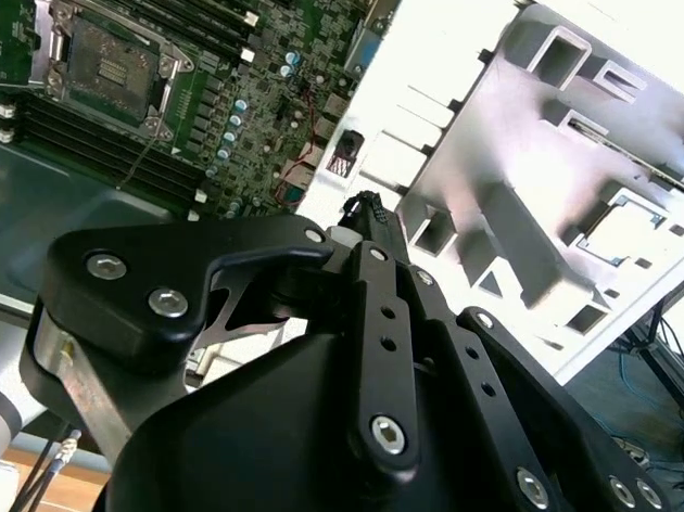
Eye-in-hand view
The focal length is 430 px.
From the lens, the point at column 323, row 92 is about 30.5 cm away.
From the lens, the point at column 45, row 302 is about 7.6 cm away.
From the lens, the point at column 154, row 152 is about 33.3 cm away.
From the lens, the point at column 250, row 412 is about 6.7 cm away.
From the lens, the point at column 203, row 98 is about 30.9 cm away.
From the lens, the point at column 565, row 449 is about 8.9 cm away.
